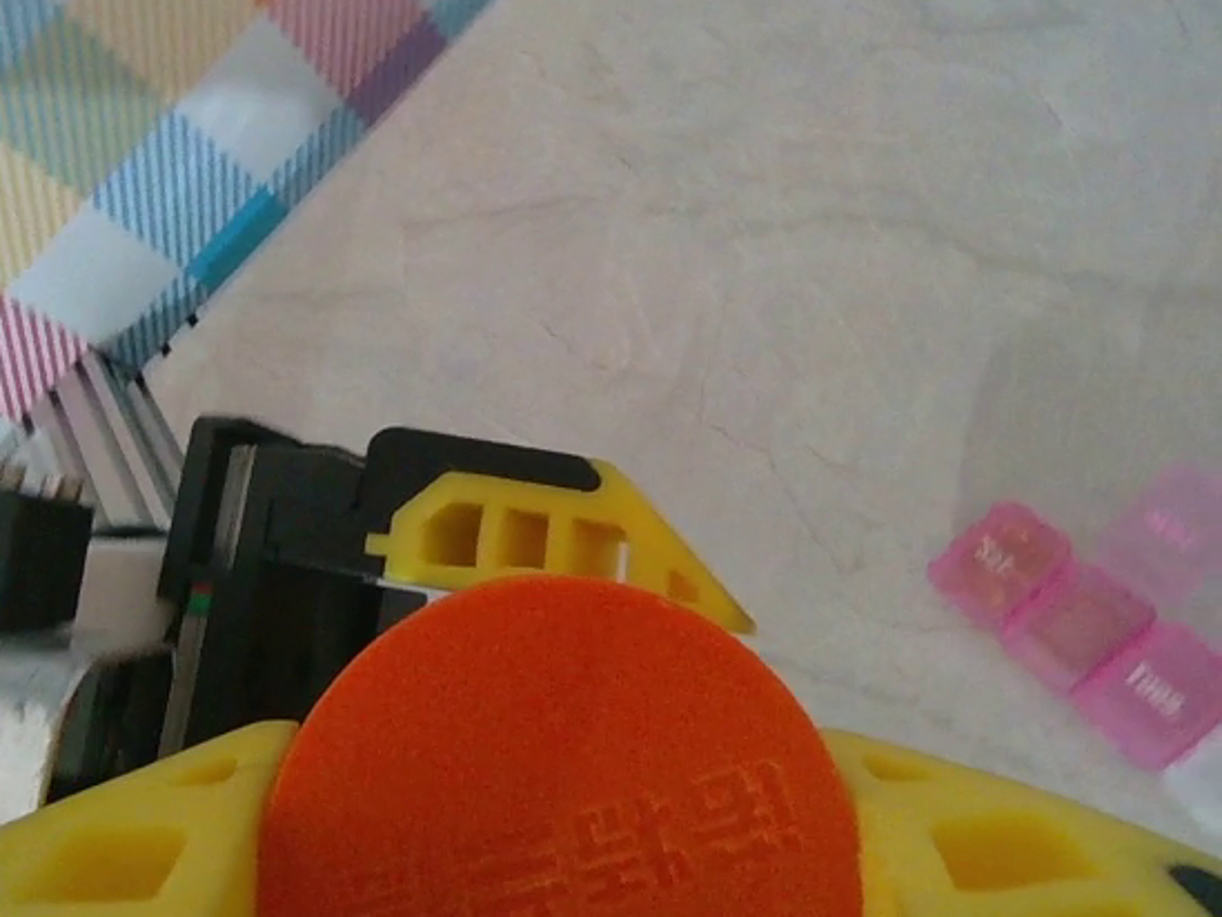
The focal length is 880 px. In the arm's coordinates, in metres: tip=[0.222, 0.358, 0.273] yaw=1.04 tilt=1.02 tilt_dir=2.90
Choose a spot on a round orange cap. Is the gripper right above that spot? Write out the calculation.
Round orange cap: pixel (566, 804)
Spot straight below the gripper: (513, 780)
Error right in the picture: about 0.013 m
Error up in the picture: about -0.005 m
Picture right, in the arm's axes = (cos(yaw), sin(yaw)) = (cos(1.04), sin(1.04)) = (0.506, 0.862)
Picture up, in the arm's axes = (-sin(yaw), cos(yaw)) = (-0.862, 0.506)
Move = error right * picture right + error up * picture up = 0.013 * (0.506, 0.862) + (-0.005) * (-0.862, 0.506) = (0.011, 0.009) m
Goal = tip + move = (0.222, 0.358) + (0.011, 0.009) = (0.233, 0.367) m
Length of the move = sqrt(0.011^2 + 0.009^2) = 0.014 m
Lined up (within 0.02 m)? 0.014 < 0.02, so yes
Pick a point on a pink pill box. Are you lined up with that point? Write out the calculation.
Pink pill box: pixel (1111, 626)
Spot straight below the gripper: (513, 780)
Error right in the picture: about 0.099 m
Error up in the picture: about 0.066 m
Picture right, in the arm's axes = (cos(yaw), sin(yaw)) = (cos(1.04), sin(1.04)) = (0.506, 0.862)
Picture up, in the arm's axes = (-sin(yaw), cos(yaw)) = (-0.862, 0.506)
Move = error right * picture right + error up * picture up = 0.099 * (0.506, 0.862) + 0.066 * (-0.862, 0.506) = (-0.007, 0.119) m
Goal = tip + move = (0.222, 0.358) + (-0.007, 0.119) = (0.215, 0.477) m
Length of the move = sqrt((-0.007)^2 + 0.119^2) = 0.119 m
Lined up (within 0.02 m)? 0.119 >= 0.02, so no
